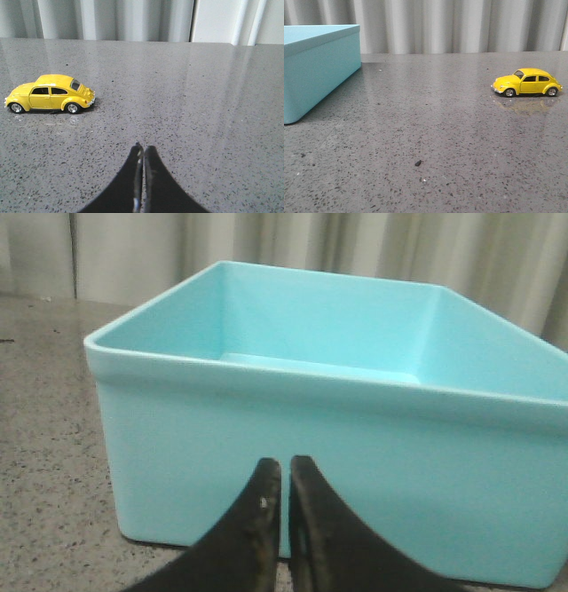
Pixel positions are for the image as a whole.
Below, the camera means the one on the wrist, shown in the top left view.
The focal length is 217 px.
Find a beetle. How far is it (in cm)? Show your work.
Pixel: (49, 94)
Opposite edges: (50, 109), (50, 74)
Span in pixels = 109 - 74 = 35 px
Actual span ≈ 4.8 cm
Depth = focal length × actual span / span in pixels = 217 × 4.8 / 35 = 29.8 cm
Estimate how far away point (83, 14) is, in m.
0.60
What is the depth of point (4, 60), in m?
0.45
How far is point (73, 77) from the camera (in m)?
0.39
